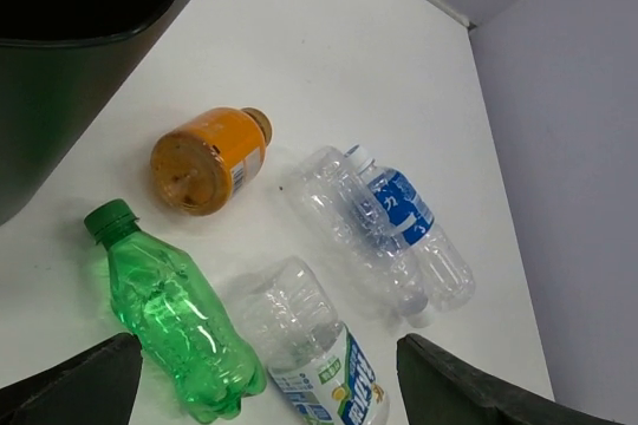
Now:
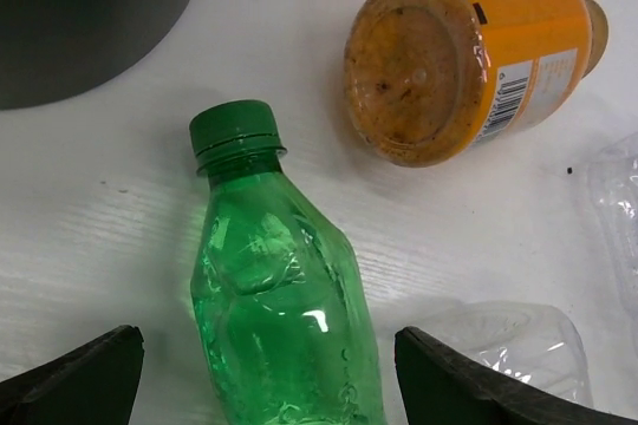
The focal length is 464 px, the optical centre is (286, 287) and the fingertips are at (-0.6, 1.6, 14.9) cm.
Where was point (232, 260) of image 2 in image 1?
[135, 283]
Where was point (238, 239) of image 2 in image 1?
[134, 271]
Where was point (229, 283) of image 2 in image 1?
[137, 294]
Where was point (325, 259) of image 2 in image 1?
[182, 267]
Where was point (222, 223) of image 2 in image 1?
[121, 266]
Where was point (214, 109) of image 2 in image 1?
[99, 209]
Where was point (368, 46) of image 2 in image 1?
[163, 161]
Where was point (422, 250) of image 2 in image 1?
[224, 254]
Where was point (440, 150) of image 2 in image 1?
[215, 205]
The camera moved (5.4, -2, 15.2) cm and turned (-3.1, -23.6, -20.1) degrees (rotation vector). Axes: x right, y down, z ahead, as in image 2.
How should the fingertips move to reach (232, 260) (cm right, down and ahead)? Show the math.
Same point in image 1: (135, 283)
Lens distortion: small
With the camera's turn undone = (135, 283) rotated by (3.1, 23.6, 20.1) degrees = (342, 242)
Disparity in x = 342 - 232 = 110 px
Pixels from centre = 342 - 286 = 56 px
Depth = (focal length × move right - pixels from centre × move ahead) / disparity = (464 × 5.4 - 56 × 15.2) / 110 = (2505.6 - 851.2) / 110 = 1654.4 / 110 = 15.0 cm
Right of the camera = (x - centre x) × depth / focal length = (232 - 286) × 15.0 / 464 = -1.7 cm
Down from the camera = (y - centre y) × depth / focal length = (260 - 287) × 15.0 / 464 = -0.9 cm
Offset = (right, down, depth) - fingertips = (-1.7, -0.9, 15.0) - (-0.6, 1.6, 14.9) = (-1.1, -2.5, 0.1) cm
Would the fingertips close on that exact spot? no
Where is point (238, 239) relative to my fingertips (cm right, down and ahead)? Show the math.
Same point in image 1: (134, 271)
Lens distortion: small
With the camera's turn undone = (134, 271) rotated by (3.1, 23.6, 20.1) degrees = (345, 231)
Disparity in x = 345 - 238 = 107 px
Pixels from centre = 345 - 286 = 59 px
Depth = (focal length × move right - pixels from centre × move ahead) / disparity = (464 × 5.4 - 59 × 15.2) / 107 = (2505.6 - 896.8) / 107 = 1608.8 / 107 = 15.0 cm
Right of the camera = (x - centre x) × depth / focal length = (238 - 286) × 15.0 / 464 = -1.6 cm
Down from the camera = (y - centre y) × depth / focal length = (239 - 287) × 15.0 / 464 = -1.6 cm
Offset = (right, down, depth) - fingertips = (-1.6, -1.6, 15.0) - (-0.6, 1.6, 14.9) = (-1.0, -3.2, 0.1) cm
Would the fingertips close on that exact spot? no
